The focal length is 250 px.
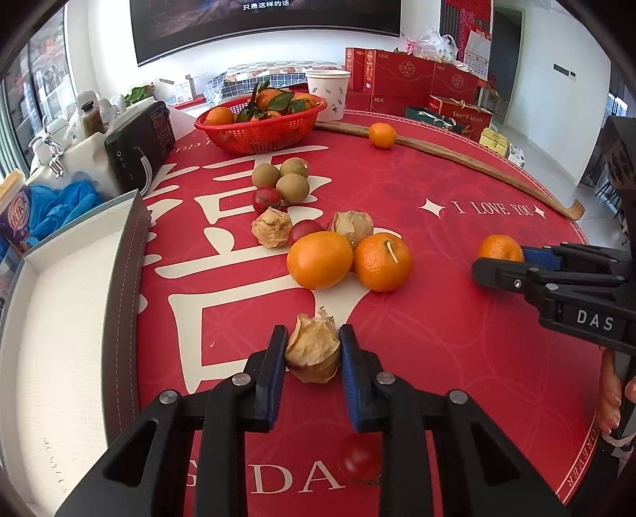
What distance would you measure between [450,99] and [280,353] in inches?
64.85

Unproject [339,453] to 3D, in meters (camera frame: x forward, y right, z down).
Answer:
(0.091, 0.013, 0.084)

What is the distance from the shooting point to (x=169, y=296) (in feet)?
0.478

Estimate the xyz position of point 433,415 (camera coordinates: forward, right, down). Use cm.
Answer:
(6.2, 4.0, 4.6)

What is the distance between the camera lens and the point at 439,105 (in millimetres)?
975

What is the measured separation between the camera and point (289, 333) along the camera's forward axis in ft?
0.428

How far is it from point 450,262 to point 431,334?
0.204 ft

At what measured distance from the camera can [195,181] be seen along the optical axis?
0.234m

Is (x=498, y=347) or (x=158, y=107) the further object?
(x=158, y=107)

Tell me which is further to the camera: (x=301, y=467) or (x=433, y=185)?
(x=433, y=185)

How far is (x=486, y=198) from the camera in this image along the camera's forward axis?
21.2cm

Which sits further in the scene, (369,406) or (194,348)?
(194,348)

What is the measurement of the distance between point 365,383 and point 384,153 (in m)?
0.267

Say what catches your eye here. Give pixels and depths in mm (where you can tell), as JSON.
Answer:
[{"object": "papery-husked physalis", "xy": [313, 350], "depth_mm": 101}, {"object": "cherry tomato", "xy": [361, 458], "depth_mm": 78}, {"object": "lone mandarin", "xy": [381, 135], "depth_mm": 248}, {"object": "long wooden stick", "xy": [477, 167], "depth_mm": 246}, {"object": "red tablecloth", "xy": [436, 358], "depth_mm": 118}, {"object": "white tray", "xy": [60, 337]}]

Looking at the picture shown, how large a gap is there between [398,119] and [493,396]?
1.439ft

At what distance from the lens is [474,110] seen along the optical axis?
99.4 centimetres

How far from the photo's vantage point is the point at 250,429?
0.065 m

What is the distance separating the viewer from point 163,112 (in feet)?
0.843
